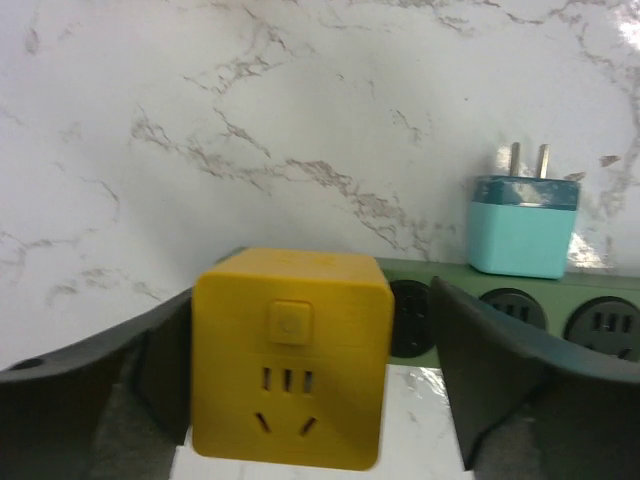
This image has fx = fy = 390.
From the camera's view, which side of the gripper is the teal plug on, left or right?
right
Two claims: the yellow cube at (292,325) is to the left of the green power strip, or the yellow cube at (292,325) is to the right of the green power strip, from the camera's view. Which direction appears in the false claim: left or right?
right
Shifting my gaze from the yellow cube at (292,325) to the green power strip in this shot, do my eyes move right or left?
right
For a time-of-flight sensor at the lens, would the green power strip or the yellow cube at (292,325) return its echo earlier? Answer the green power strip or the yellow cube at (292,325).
the yellow cube
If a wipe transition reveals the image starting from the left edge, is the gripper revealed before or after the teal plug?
before
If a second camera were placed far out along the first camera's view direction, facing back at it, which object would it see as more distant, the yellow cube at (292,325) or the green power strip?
the yellow cube
